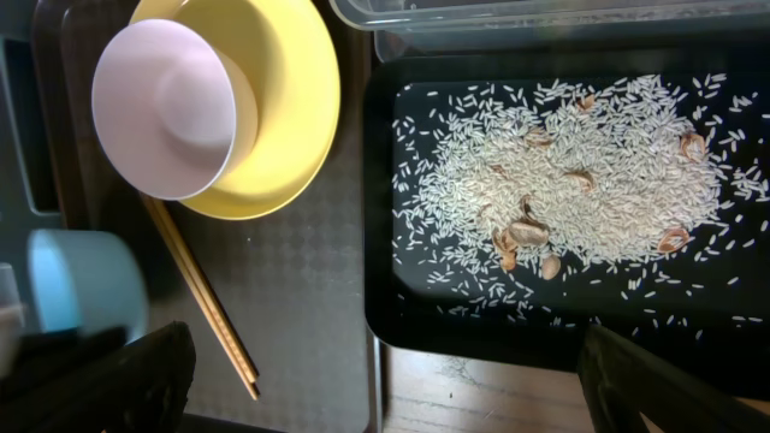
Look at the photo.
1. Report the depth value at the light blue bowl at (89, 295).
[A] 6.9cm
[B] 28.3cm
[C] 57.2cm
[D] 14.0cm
[B]
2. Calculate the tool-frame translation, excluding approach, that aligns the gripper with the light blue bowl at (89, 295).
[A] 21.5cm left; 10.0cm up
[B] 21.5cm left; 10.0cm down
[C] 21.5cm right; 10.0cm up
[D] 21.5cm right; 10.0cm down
[B]
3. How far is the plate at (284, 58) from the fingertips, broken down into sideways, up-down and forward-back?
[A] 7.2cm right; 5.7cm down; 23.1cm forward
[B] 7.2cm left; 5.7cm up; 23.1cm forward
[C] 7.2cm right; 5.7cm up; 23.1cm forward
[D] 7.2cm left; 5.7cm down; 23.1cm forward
[B]
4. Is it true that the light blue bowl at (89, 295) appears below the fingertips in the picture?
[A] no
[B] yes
[A]
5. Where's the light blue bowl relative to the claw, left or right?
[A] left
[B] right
[A]
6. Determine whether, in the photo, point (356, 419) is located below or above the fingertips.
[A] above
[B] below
[B]
